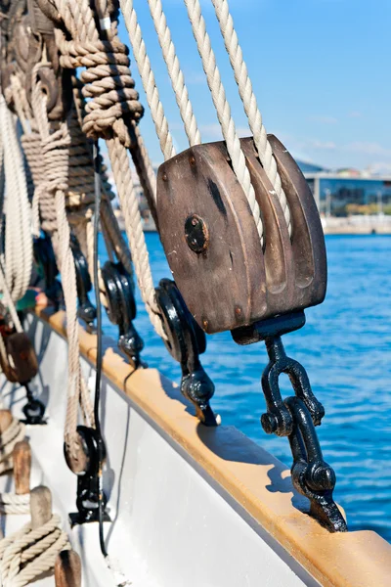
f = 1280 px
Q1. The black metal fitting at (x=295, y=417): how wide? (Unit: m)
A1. ~0.10 m.

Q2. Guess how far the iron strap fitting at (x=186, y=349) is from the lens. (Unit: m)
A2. ~2.40 m.

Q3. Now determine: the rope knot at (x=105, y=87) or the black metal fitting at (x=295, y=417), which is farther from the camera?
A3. The rope knot.

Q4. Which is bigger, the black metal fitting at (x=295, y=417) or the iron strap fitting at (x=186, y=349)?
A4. The black metal fitting.

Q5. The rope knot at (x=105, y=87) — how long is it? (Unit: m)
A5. ~0.21 m.

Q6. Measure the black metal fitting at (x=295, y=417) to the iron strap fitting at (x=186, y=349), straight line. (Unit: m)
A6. ~0.48 m.

